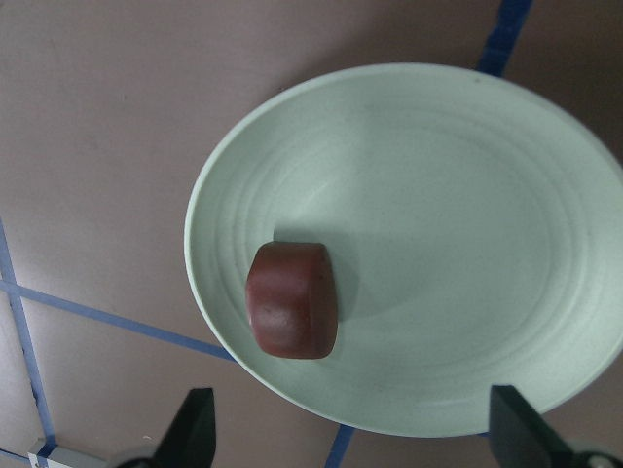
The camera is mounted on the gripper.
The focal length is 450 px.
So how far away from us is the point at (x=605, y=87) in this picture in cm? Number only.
16.4
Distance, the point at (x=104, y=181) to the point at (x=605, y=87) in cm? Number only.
22.9
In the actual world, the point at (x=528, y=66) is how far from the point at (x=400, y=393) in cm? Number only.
18.0
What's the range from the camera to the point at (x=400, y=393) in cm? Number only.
25.6
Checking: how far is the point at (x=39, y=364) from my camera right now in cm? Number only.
33.8
